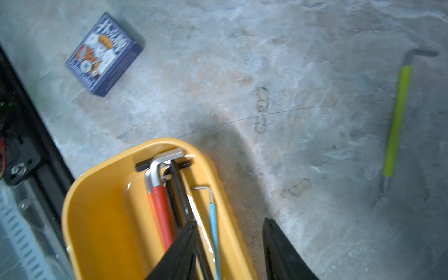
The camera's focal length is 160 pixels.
Question: I'm curious how long the box is.
1. 8.5 cm 2. 21.6 cm 3. 13.6 cm 4. 5.4 cm
Answer: 1. 8.5 cm

